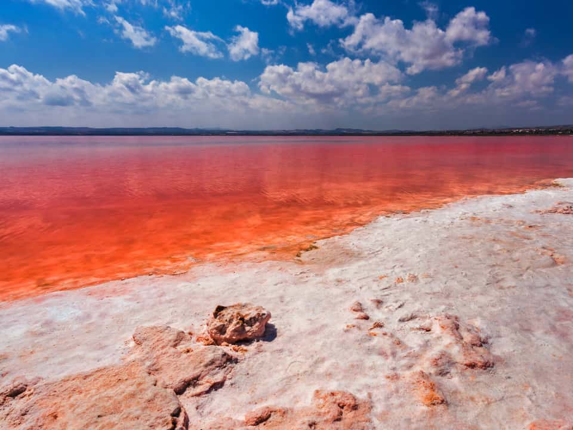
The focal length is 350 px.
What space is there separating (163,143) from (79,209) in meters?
63.3

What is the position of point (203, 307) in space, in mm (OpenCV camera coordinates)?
(-1012, 1142, 4339)

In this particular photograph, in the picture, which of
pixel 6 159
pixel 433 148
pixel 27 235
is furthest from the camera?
pixel 433 148

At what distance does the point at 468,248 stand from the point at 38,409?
19.6 feet

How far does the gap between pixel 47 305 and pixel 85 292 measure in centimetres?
49

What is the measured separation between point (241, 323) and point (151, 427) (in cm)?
127

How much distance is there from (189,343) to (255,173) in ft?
51.9

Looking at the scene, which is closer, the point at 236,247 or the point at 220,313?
the point at 220,313

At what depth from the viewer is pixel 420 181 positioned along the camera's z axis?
601 inches

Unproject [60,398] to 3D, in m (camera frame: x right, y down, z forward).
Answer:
(-1.79, 1.45, 2.82)

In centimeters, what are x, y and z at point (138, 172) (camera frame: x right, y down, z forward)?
(-827, -239, 1991)

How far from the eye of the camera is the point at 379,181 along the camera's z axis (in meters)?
15.6

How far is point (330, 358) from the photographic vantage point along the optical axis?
3.28 meters

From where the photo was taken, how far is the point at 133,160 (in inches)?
1077

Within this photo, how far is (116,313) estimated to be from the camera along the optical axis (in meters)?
4.28

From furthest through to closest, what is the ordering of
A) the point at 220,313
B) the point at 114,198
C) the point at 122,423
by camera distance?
the point at 114,198 > the point at 220,313 > the point at 122,423

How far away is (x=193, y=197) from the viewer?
1245cm

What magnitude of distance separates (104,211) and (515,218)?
35.8 ft

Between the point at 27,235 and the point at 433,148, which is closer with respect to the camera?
the point at 27,235

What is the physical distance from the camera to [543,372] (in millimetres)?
2998

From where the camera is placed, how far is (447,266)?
17.2 feet

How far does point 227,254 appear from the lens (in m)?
6.48

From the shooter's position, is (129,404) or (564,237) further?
(564,237)
